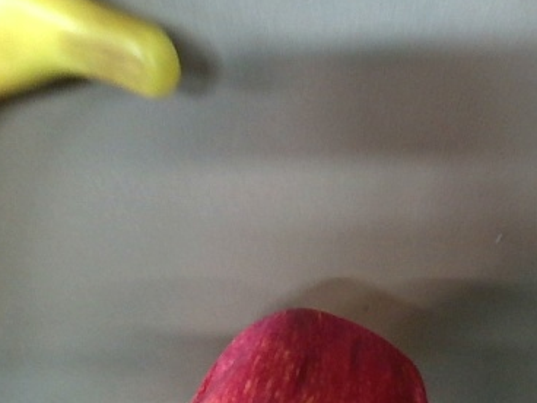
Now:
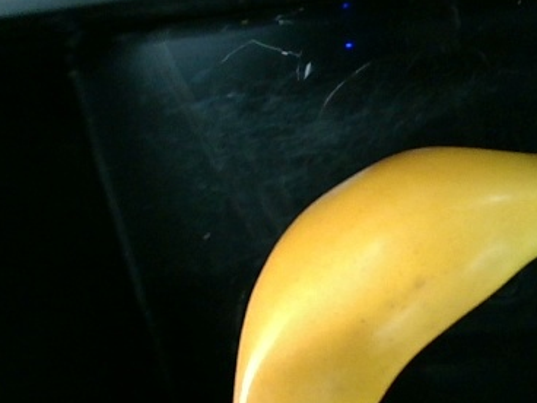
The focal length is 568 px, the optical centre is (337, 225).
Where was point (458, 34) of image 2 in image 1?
out of view
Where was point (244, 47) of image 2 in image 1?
out of view
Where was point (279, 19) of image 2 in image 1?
out of view
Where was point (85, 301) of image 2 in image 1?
out of view
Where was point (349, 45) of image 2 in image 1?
out of view
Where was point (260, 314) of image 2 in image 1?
out of view
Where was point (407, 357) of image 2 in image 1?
moved
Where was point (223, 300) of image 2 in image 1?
out of view
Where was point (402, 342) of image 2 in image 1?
moved
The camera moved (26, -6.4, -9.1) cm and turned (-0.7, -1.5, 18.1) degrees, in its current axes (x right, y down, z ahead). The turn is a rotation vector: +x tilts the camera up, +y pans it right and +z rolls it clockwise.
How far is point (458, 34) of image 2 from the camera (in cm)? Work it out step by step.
In image 1: out of view, so can't triangulate
Depth ≈ 19.3 cm
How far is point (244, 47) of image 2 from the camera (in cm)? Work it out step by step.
In image 1: out of view, so can't triangulate
Depth ≈ 19.8 cm
